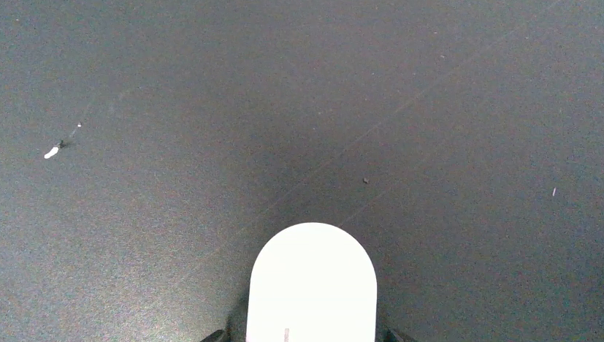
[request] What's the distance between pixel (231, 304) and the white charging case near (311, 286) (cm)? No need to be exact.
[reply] 3 cm
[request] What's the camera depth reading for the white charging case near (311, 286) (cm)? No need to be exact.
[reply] 11 cm
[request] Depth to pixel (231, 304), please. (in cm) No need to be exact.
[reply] 11 cm
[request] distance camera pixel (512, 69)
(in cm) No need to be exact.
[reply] 12 cm
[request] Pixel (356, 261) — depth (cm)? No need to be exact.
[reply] 11 cm
